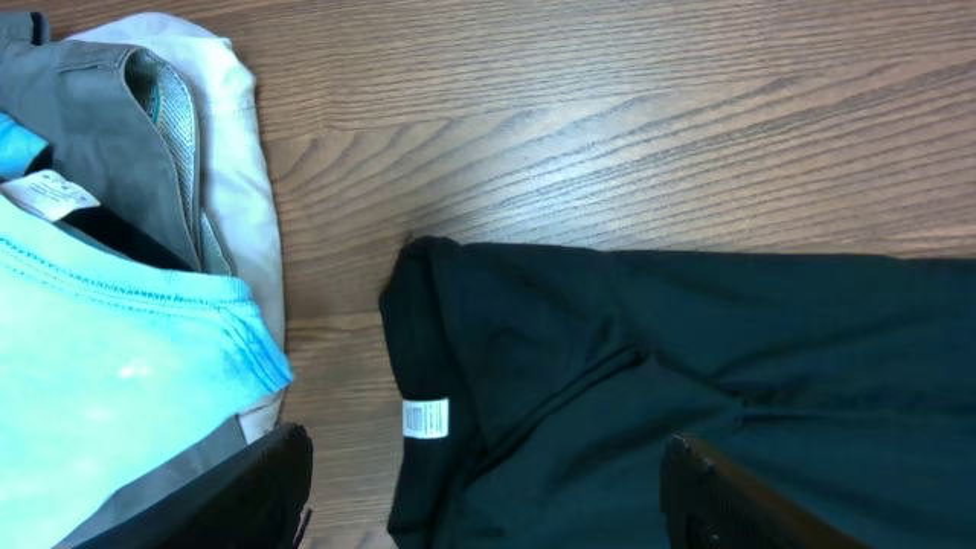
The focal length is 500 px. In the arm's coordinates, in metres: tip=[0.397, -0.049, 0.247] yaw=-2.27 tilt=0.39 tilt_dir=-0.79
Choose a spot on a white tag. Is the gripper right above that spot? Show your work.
White tag: pixel (424, 414)
Going straight down, the gripper lands at: (475, 301)
Gap right in the picture ≈ -0.035 m
Gap up in the picture ≈ -0.080 m
Picture right, in the arm's axes = (cos(yaw), sin(yaw)) = (cos(-2.27), sin(-2.27)) = (-0.644, -0.765)
Picture up, in the arm's axes = (-sin(yaw), cos(yaw)) = (0.765, -0.644)
Move = gap right × picture right + gap up × picture up = -0.035 × (-0.644, -0.765) + (-0.080) × (0.765, -0.644) = (-0.039, 0.078) m
Target = tip + move = (0.397, -0.049) + (-0.039, 0.078) = (0.358, 0.029) m
Length of the move = √((-0.039)² + 0.078²) = 0.087 m
Lined up (within 0.02 m)? 0.087 ≥ 0.02, so no
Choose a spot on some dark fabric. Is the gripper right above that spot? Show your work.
Dark fabric: pixel (795, 357)
Going straight down, the gripper lands at: (475, 301)
Gap right in the picture ≈ 0.231 m
Gap up in the picture ≈ -0.041 m
Picture right, in the arm's axes = (cos(yaw), sin(yaw)) = (cos(-2.27), sin(-2.27)) = (-0.644, -0.765)
Picture up, in the arm's axes = (-sin(yaw), cos(yaw)) = (0.765, -0.644)
Move = gap right × picture right + gap up × picture up = 0.231 × (-0.644, -0.765) + (-0.041) × (0.765, -0.644) = (-0.180, -0.150) m
Target = tip + move = (0.397, -0.049) + (-0.180, -0.150) = (0.217, -0.199) m
Length of the move = √((-0.180)² + (-0.150)²) = 0.234 m
Lined up (within 0.02 m)? 0.234 ≥ 0.02, so no
